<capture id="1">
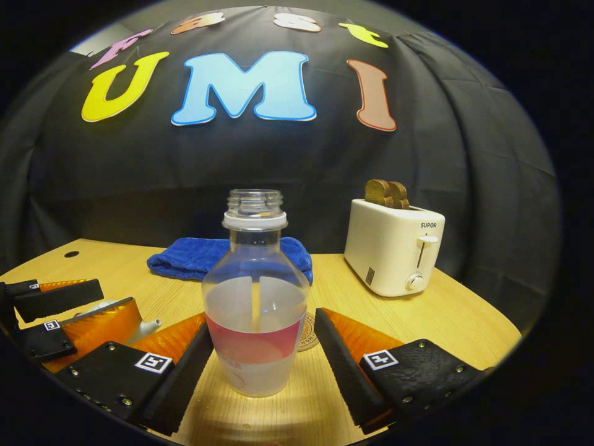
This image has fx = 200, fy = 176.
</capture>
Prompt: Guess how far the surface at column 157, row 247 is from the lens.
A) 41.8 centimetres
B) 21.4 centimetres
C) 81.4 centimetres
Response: A

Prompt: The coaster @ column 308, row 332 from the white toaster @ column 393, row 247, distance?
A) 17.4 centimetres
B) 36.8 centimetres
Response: A

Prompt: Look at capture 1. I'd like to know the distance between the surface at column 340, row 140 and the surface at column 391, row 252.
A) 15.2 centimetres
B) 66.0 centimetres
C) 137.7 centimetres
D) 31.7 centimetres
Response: D

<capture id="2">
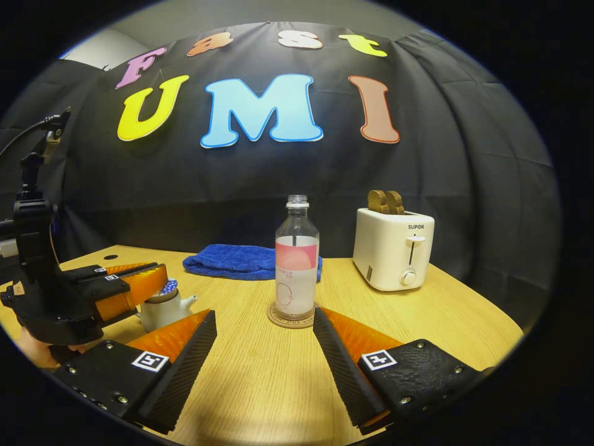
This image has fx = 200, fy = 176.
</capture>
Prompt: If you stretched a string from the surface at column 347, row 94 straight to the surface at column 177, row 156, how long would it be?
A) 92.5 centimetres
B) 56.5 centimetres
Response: B

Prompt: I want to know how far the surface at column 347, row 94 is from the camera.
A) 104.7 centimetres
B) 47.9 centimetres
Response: B

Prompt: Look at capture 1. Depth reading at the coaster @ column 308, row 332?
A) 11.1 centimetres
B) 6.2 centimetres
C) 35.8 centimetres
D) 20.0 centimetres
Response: D

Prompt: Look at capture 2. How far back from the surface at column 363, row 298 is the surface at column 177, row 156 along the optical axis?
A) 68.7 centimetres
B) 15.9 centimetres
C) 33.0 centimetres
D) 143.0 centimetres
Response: B

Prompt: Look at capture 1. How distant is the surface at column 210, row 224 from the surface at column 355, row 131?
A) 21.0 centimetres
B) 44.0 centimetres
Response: B

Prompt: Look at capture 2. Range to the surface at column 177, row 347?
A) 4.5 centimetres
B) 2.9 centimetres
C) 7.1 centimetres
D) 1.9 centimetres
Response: C

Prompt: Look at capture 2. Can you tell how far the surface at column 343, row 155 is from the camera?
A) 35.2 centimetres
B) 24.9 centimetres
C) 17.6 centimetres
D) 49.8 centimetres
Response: D

